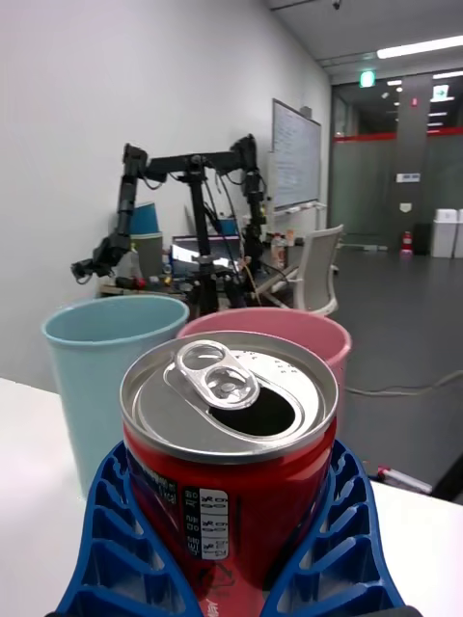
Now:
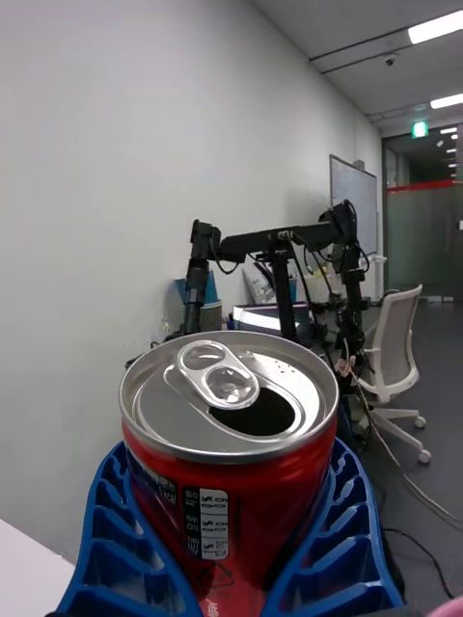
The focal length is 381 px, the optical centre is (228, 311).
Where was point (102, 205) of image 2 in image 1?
[45, 133]
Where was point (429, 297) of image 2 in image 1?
[365, 245]
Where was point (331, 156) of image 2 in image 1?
[274, 100]
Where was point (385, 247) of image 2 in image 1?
[329, 196]
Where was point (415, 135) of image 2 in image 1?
[362, 85]
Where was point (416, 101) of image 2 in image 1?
[364, 50]
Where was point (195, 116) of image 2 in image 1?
[137, 48]
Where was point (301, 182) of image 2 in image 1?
[246, 125]
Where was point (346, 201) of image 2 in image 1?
[249, 136]
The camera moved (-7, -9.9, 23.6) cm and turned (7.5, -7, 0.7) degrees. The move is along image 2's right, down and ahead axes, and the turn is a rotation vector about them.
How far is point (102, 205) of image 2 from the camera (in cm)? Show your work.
In image 1: (45, 133)
Lens distortion: small
Without the rotation = (45, 133) rotated by (-7.5, 7, -0.7) degrees = (105, 199)
Parallax in y = 199 - 205 = -6 px, too small to triangulate
Estimated depth ≈ 150.3 cm
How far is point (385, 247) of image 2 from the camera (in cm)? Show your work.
In image 1: (329, 196)
Lens distortion: small
Without the rotation = (329, 196) rotated by (-7.5, 7, -0.7) degrees = (376, 244)
Parallax in x = 376 - 385 = -9 px, too small to triangulate
Estimated depth ≈ 656.6 cm
